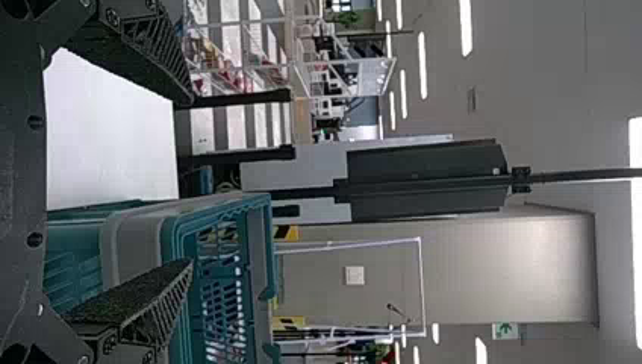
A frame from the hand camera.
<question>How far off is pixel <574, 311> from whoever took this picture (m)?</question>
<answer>2.07</answer>
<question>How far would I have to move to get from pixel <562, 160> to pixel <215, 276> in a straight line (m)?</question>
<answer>2.61</answer>
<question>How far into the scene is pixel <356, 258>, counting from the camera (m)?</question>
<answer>2.22</answer>
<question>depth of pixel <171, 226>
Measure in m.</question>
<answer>0.26</answer>
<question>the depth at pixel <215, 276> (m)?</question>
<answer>0.55</answer>
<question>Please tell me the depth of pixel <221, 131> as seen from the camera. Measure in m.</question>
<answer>2.91</answer>
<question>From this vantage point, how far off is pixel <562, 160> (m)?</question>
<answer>2.32</answer>
